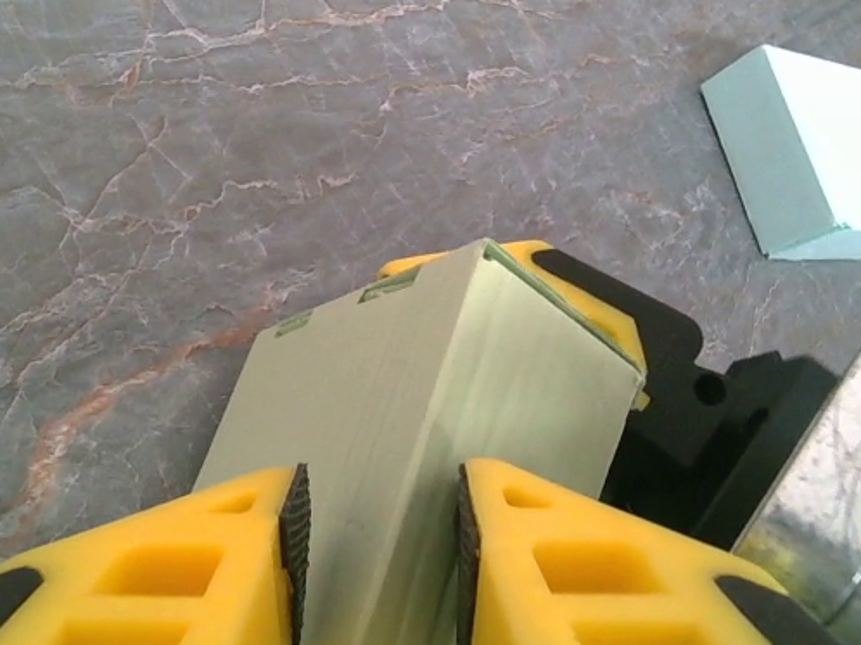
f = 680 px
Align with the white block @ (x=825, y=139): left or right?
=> I'd say right.
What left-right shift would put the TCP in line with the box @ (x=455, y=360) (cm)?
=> From here, 1.2 centimetres to the right.
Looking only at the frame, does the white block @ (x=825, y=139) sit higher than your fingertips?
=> Yes.
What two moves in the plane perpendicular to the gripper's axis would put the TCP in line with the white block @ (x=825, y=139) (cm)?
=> Move the gripper 22.6 centimetres to the right and 2.6 centimetres down.
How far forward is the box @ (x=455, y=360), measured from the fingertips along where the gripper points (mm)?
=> Approx. 12 millimetres.
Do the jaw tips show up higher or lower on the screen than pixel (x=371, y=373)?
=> The jaw tips are lower in the 2D image.
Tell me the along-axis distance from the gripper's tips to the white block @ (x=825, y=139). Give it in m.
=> 0.263 metres forward.
